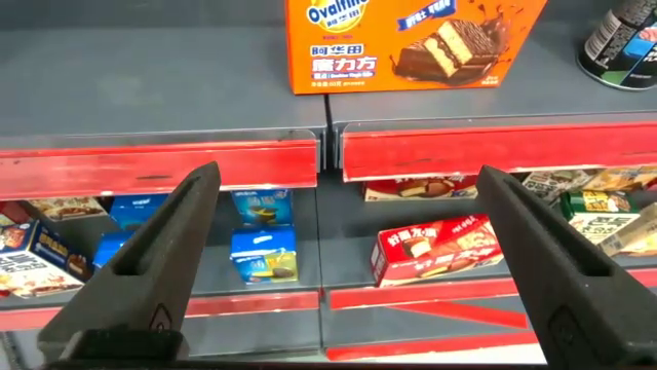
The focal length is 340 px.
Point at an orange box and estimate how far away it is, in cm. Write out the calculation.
Position in the image: (371, 45)
Edge pixels: (288, 47), (519, 47)
Size in pixels = 519 - 288 = 231 px
Real size ≈ 17.6 cm
Depth = focal length × real size / size in pixels = 340 × 17.6 / 231 = 25.9 cm
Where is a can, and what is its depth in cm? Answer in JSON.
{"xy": [617, 58], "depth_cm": 27.0}
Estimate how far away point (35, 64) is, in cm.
29.8
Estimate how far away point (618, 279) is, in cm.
7.4
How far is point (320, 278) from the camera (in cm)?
60.8
